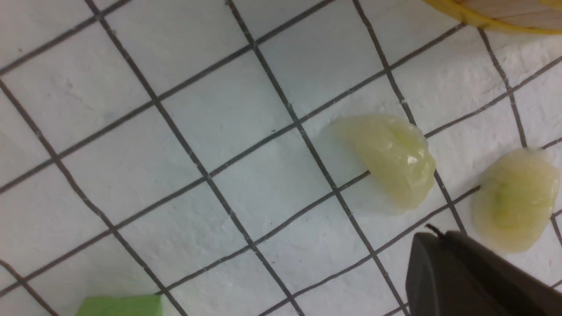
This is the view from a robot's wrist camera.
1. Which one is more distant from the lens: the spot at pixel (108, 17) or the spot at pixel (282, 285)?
The spot at pixel (282, 285).
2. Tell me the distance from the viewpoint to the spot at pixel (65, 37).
16.1 cm.
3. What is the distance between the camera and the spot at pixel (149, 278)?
18.6 cm.
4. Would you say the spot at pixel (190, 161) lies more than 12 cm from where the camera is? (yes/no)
Yes.
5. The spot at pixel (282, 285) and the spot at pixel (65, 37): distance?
14.7 cm.
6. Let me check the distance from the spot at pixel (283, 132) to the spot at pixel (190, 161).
4.4 cm.
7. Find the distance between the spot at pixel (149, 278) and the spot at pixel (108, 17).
11.6 cm.
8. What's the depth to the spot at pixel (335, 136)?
18.8 cm.
